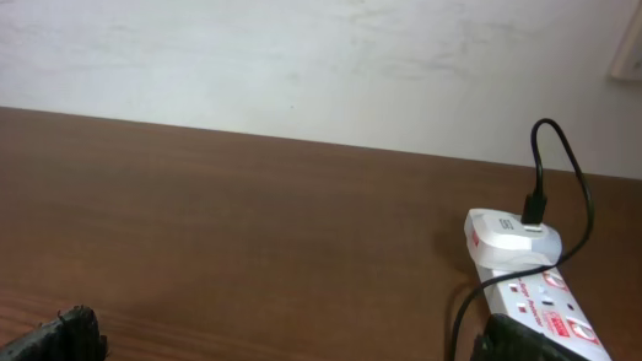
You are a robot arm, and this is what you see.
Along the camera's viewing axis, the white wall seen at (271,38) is 56.4 centimeters out.
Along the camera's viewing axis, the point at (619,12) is 51.3 centimeters out.
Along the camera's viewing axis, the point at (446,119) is 59.5 centimeters out.
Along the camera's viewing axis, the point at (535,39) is 53.5 centimeters out.
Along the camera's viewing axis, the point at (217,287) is 33.6 centimeters out.
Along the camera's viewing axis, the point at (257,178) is 51.0 centimeters out.
